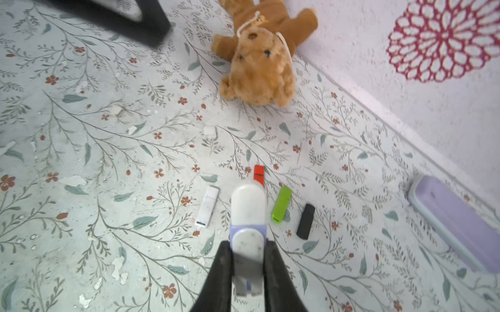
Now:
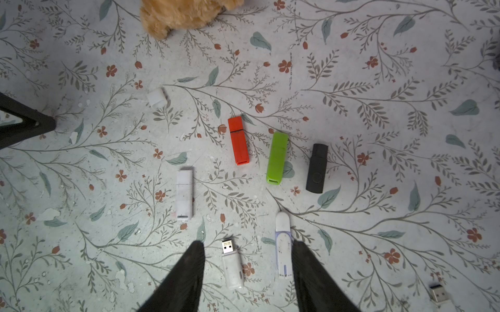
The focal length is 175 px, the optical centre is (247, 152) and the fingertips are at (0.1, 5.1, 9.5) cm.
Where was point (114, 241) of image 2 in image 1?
[127, 226]
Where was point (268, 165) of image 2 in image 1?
[273, 207]
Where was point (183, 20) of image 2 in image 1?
[250, 99]
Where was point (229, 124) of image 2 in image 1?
[254, 168]
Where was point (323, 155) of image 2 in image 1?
[312, 213]
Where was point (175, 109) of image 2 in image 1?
[219, 143]
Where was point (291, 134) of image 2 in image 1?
[293, 192]
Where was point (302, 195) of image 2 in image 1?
[292, 238]
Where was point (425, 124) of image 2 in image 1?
[371, 216]
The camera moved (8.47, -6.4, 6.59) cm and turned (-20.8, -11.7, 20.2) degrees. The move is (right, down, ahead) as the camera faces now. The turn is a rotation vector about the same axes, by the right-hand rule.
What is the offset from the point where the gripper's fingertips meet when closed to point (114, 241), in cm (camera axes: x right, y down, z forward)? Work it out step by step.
Match in image 1: (127, 226)
Lens distortion: small
With the camera's turn undone = (127, 226) rotated by (20.8, 11.7, -20.2) degrees = (198, 180)
Parallax in x = 198 - 114 = 84 px
Pixels from centre = 198 - 247 = -49 px
Depth = (focal length * move right - pixels from centre * move ahead) / parallax = (175 * 8.47 - (-49) * 6.59) / 84 = (1482.25 - (-322.91)) / 84 = 1805.16 / 84 = 21.5 cm
Right of the camera ~ -16.5 cm
Down from the camera ~ 10.1 cm
Offset = (right, down, depth) - fingertips = (-16.5, 10.1, 21.5) - (0.1, 5.1, 9.5) = (-16.6, 5.0, 12.0) cm
Is that point where the fingertips would close? no
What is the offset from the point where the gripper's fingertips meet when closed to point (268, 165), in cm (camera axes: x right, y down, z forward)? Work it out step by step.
Match in image 1: (273, 207)
Lens distortion: small
With the camera's turn undone = (273, 207) rotated by (20.8, 11.7, -20.2) degrees = (316, 125)
Parallax in x = 316 - 268 = 48 px
Pixels from centre = 316 - 247 = 69 px
Depth = (focal length * move right - pixels from centre * move ahead) / parallax = (175 * 8.47 - 69 * 6.59) / 48 = (1482.25 - 454.71) / 48 = 1027.54 / 48 = 21.4 cm
Right of the camera ~ 2.4 cm
Down from the camera ~ 1.4 cm
Offset = (right, down, depth) - fingertips = (2.4, 1.4, 21.4) - (0.1, 5.1, 9.5) = (2.3, -3.7, 11.9) cm
Is that point where the fingertips would close? no
